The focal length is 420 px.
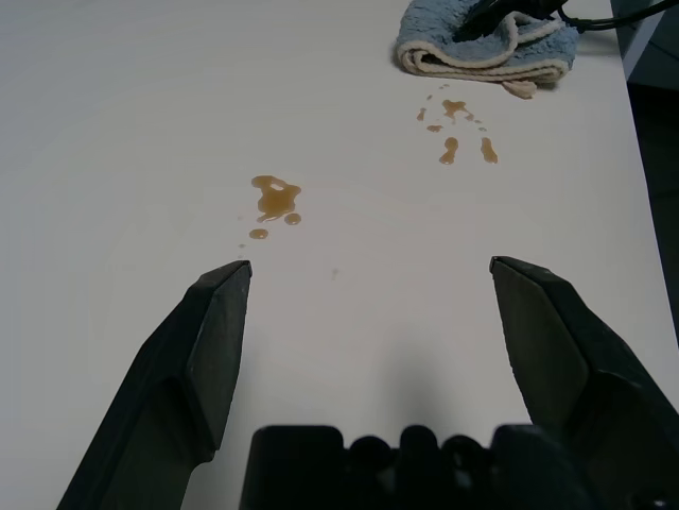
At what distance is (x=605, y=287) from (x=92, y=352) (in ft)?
0.829

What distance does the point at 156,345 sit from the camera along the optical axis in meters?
0.081

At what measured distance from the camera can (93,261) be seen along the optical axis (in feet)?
0.713

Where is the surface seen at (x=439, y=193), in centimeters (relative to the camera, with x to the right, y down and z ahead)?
(6.4, -4.1, 27.0)

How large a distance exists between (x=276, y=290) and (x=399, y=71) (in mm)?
280

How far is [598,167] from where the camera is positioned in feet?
0.972

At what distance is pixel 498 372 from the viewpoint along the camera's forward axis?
18.4 cm

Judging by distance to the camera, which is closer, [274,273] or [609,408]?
[609,408]

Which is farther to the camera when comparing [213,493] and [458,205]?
[458,205]

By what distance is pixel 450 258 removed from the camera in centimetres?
23.2

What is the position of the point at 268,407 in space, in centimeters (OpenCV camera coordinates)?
(-2.9, 6.1, 17.1)

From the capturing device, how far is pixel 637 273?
0.744 ft

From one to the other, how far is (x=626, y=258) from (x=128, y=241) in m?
0.276

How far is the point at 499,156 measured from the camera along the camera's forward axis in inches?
11.87

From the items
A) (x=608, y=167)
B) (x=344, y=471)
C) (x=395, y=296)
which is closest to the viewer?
(x=344, y=471)

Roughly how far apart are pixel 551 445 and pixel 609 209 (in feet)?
0.837

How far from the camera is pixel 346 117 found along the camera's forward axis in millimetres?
333

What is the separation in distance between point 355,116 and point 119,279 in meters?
0.215

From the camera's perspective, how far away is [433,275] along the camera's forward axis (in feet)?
0.730

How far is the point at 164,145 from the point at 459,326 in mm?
232

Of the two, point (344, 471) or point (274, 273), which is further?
point (274, 273)

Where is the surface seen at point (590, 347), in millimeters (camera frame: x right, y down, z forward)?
(49, 18, 81)

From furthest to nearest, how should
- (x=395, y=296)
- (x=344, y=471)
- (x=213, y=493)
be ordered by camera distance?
1. (x=395, y=296)
2. (x=213, y=493)
3. (x=344, y=471)
